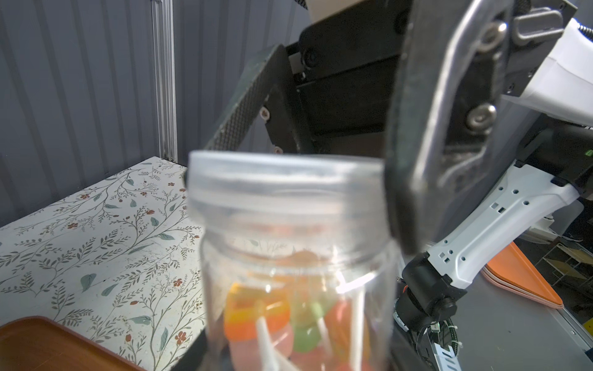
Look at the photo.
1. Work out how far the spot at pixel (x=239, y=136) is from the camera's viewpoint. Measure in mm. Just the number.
78
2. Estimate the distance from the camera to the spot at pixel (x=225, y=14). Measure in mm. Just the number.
532
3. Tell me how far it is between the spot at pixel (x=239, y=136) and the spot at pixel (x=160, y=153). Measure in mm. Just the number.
773
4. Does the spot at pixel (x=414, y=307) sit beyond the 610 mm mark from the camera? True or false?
False.
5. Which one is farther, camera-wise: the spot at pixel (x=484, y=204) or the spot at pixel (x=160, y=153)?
spot at pixel (x=160, y=153)
